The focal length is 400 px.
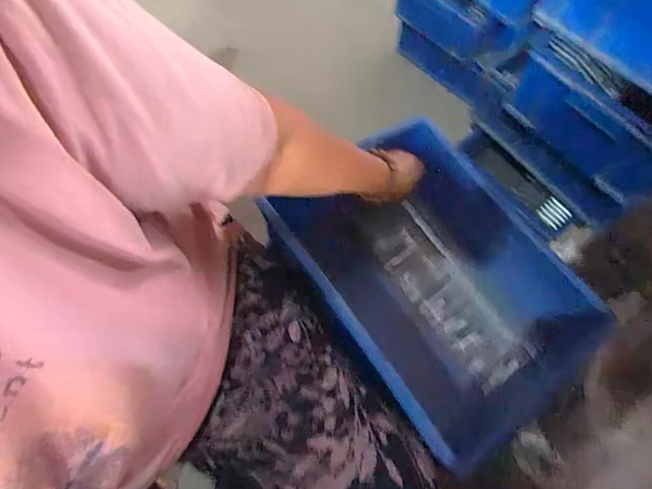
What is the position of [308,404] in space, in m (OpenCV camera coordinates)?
(-0.014, 0.156, 0.387)

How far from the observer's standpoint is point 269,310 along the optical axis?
0.447m

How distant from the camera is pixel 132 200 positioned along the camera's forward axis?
0.726 ft

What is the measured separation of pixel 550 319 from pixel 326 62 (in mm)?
1439

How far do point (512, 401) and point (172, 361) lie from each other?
0.442m

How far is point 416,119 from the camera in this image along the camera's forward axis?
0.591 m

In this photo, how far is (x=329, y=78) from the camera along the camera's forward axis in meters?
1.667

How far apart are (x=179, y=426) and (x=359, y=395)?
17.1 cm

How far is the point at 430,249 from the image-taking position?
2.069ft

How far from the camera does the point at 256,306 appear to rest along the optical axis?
449 mm

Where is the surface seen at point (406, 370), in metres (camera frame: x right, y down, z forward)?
(0.121, 0.185, 0.572)

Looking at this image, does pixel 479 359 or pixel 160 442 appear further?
pixel 479 359

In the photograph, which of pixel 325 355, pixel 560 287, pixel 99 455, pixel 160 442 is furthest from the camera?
pixel 560 287

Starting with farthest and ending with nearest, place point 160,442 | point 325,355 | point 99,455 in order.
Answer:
point 325,355 → point 160,442 → point 99,455

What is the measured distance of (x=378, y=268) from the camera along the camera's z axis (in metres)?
0.633

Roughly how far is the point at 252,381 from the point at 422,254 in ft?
1.133

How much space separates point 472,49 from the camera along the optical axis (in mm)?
967

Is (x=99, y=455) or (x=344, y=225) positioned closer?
(x=99, y=455)

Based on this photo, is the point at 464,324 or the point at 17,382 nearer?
the point at 17,382

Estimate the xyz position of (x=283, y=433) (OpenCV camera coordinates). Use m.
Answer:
(-0.038, 0.178, 0.378)

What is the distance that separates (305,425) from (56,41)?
0.341 metres

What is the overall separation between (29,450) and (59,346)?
0.062m

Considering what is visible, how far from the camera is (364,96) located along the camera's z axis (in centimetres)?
163.5
